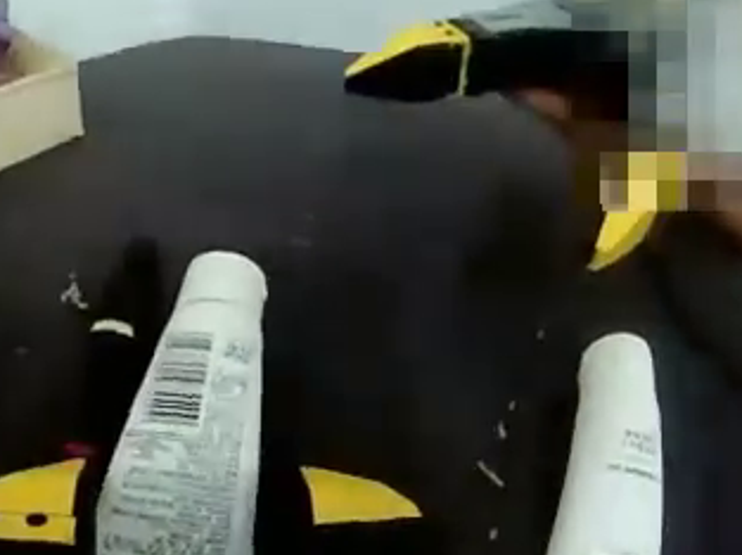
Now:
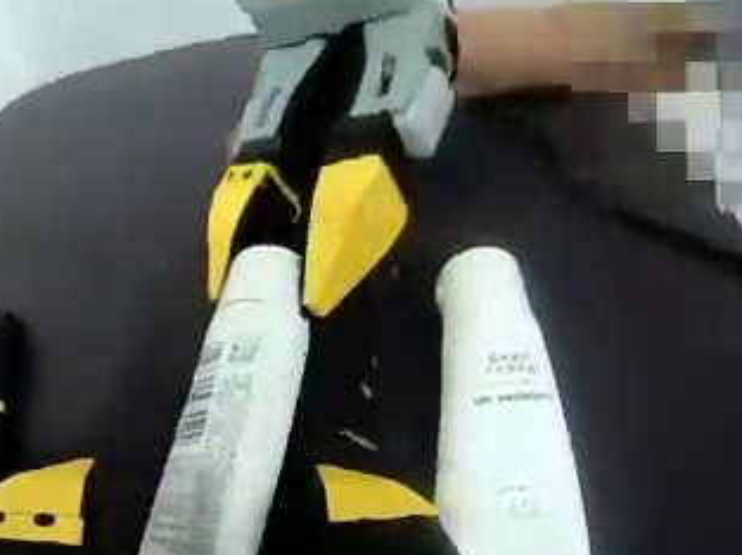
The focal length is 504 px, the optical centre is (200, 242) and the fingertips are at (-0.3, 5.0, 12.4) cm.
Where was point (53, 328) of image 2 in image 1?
[176, 269]
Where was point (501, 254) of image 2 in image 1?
[644, 347]
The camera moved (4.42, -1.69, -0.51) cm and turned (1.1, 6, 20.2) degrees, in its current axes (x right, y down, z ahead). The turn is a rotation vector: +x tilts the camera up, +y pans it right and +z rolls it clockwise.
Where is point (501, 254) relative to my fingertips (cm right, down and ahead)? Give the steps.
Same point in image 1: (644, 347)
Lens distortion: too large to triangulate
Depth by eye ≈ 13.1 cm
Right of the camera ≈ 9.0 cm
Down from the camera ≈ 0.4 cm
From the fingertips = (right, down, depth) - fingertips = (9.0, 0.4, 13.1) - (-0.3, 5.0, 12.4) = (9.3, -4.6, 0.7) cm
Is that point where the fingertips would close? no
